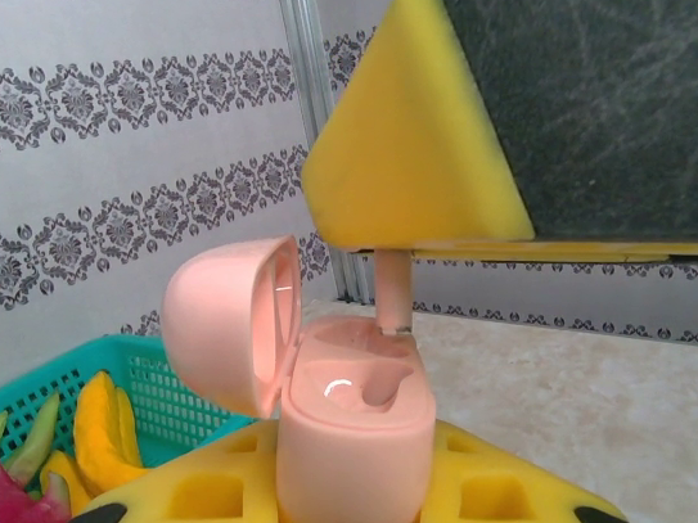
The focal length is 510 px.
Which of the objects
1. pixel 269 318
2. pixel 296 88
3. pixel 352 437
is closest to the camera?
pixel 352 437

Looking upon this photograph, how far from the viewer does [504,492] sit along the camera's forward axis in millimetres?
68

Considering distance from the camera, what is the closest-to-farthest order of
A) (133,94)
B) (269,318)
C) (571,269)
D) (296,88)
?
(269,318) < (133,94) < (571,269) < (296,88)

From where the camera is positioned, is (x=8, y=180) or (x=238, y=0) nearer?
(x=8, y=180)

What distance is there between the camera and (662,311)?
0.586 metres

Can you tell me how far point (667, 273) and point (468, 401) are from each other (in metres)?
0.287

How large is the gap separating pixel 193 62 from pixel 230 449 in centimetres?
60.9

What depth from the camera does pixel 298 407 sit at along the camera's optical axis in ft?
0.201

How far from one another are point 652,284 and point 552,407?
9.39 inches

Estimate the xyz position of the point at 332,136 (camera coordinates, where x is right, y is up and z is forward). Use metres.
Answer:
(-0.003, 0.019, 0.078)

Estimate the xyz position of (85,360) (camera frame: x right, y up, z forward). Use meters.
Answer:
(-0.261, -0.098, 0.495)

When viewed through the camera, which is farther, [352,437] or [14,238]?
[14,238]

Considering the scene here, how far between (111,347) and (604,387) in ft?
1.577

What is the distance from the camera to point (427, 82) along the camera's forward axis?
0.198 ft

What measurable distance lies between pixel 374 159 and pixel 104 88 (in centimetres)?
53.9

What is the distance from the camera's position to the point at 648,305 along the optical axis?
0.592 metres

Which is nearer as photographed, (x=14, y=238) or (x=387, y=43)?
(x=387, y=43)

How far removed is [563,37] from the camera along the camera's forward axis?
5.5 cm

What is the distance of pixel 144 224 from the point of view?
0.560m

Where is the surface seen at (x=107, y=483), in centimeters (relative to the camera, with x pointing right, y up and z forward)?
(-17.8, -16.3, 36.5)

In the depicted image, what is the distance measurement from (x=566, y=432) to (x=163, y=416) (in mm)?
365

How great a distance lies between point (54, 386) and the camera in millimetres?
476

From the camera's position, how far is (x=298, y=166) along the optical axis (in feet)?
2.460
